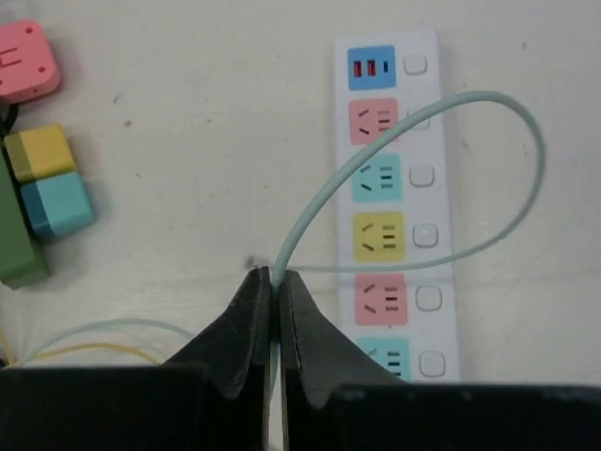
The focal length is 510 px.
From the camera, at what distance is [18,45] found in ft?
1.36

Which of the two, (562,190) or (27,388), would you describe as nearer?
(27,388)

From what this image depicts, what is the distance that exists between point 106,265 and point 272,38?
0.23 meters

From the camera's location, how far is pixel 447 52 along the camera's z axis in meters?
0.40

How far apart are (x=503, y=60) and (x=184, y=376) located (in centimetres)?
41.9

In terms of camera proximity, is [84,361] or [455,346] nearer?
[455,346]

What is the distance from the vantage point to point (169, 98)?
0.42 meters

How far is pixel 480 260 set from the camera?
368 millimetres

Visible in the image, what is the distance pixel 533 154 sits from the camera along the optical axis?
14.92 inches

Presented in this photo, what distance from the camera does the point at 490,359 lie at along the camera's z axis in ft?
1.16

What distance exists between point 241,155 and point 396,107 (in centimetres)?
12.6

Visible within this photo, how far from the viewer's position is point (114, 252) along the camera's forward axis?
1.321 feet

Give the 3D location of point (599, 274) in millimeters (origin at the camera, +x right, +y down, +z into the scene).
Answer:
(206, 34, 357)

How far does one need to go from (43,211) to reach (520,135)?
14.32 inches

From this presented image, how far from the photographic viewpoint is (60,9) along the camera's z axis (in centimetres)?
45.9

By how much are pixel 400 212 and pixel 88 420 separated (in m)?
0.33

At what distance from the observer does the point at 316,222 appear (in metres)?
0.39

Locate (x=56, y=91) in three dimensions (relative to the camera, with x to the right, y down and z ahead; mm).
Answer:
(-217, -120, 441)

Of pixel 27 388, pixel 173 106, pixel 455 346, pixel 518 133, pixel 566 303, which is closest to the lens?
pixel 27 388

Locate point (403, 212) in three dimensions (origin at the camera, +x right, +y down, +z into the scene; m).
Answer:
(0.070, -0.009, 0.351)

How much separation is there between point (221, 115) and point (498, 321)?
10.32 inches

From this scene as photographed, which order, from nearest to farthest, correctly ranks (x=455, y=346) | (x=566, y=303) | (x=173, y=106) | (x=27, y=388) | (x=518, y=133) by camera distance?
(x=27, y=388) < (x=455, y=346) < (x=566, y=303) < (x=518, y=133) < (x=173, y=106)

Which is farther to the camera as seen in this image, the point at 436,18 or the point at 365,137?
the point at 436,18
